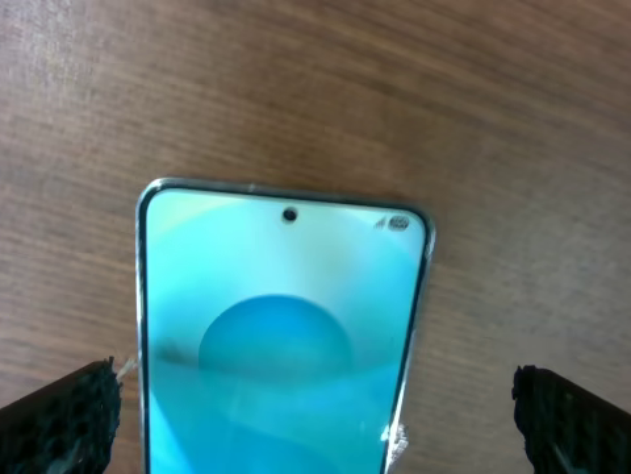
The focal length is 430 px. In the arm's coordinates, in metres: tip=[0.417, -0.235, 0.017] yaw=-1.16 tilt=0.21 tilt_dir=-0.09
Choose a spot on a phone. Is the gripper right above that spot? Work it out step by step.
Phone: pixel (281, 271)
Spot straight below the gripper: (315, 348)
Gap right in the image ~ -0.008 m
Gap up in the image ~ 0.021 m
Image right, in the arm's axes = (cos(yaw), sin(yaw)) = (cos(-1.16), sin(-1.16)) = (0.399, -0.917)
Image up, in the arm's axes = (-sin(yaw), cos(yaw)) = (0.917, 0.399)
Move = gap right * image right + gap up * image up = -0.008 * (0.399, -0.917) + 0.021 * (0.917, 0.399) = (0.016, 0.016) m
Target = tip + move = (0.417, -0.235) + (0.016, 0.016) = (0.433, -0.219) m
Length of the move = sqrt(0.016**2 + 0.016**2) = 0.023 m
Lined up (within 0.02 m)? 0.023 >= 0.02, so no
